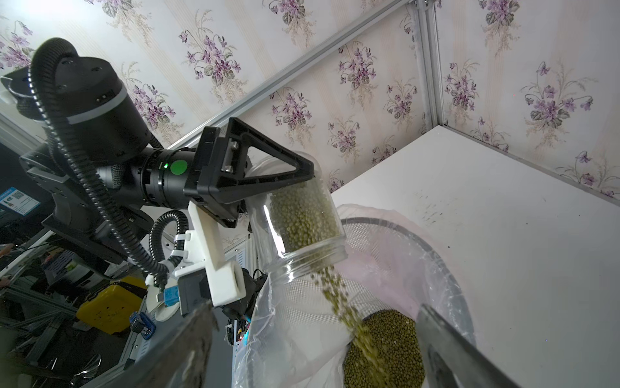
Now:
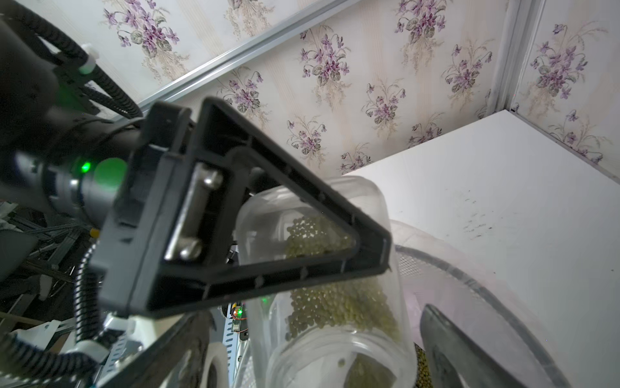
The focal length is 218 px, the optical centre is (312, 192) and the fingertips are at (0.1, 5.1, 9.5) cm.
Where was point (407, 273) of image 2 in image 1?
[361, 236]
